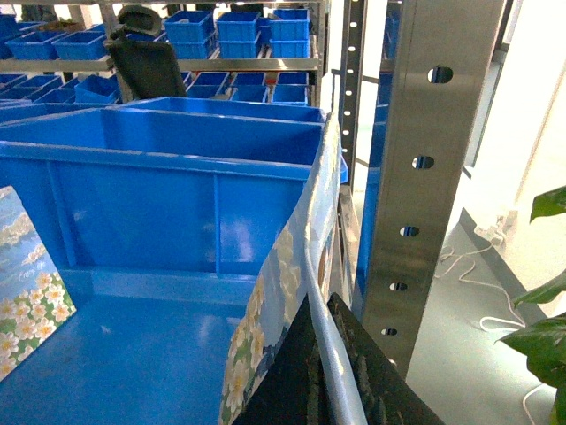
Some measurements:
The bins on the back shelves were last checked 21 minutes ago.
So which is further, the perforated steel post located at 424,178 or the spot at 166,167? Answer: The spot at 166,167
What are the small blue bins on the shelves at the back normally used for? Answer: Storing and sorting items.
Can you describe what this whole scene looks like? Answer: Large blue containers fill the middle and left, with shelves of smaller blue bins behind them. A metal post with round holes stands to the right, near some green leaves and a pale cable on the floor. Flower-patterned items appear at the left edge and in the middle, close to a dark gripper.
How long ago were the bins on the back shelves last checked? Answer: 21 minutes ago.
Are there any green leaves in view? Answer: Yes, at the right edge.
